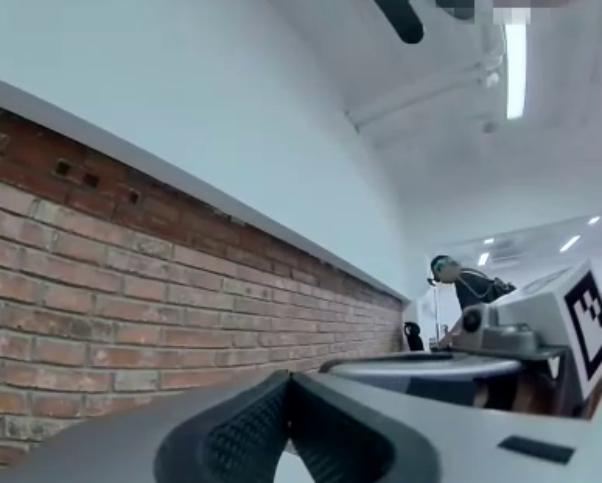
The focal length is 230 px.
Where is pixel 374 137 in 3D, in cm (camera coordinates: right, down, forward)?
(86.7, -122.5, 264.4)

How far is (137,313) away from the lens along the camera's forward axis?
50.1cm

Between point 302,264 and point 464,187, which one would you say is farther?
point 464,187

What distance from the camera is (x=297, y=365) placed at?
0.979 m

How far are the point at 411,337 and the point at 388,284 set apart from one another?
1.002 metres

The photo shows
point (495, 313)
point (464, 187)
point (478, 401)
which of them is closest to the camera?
point (478, 401)

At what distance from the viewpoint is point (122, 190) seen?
20.83 inches

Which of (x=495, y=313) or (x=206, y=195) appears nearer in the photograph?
(x=495, y=313)

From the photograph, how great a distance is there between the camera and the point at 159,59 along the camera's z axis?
1.740 ft

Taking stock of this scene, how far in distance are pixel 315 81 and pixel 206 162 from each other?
1347 mm

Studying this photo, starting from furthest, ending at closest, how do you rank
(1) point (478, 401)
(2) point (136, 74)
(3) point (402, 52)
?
(3) point (402, 52) > (2) point (136, 74) > (1) point (478, 401)

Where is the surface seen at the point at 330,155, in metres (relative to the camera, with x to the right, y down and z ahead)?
(0.186, -0.537, 1.428)

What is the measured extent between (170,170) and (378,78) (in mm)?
2255

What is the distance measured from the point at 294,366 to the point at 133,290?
74.5 centimetres

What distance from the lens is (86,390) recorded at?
34.6 centimetres

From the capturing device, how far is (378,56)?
1778 millimetres

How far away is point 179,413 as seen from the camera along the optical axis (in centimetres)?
5.8

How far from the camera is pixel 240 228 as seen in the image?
868mm

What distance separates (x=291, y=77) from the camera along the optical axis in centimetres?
123.5

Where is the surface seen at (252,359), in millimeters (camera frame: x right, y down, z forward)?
(-171, 424, 779)

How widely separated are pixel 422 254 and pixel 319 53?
2.821 metres

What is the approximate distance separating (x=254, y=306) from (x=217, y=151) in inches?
21.64

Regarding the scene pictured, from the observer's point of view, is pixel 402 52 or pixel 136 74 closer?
pixel 136 74
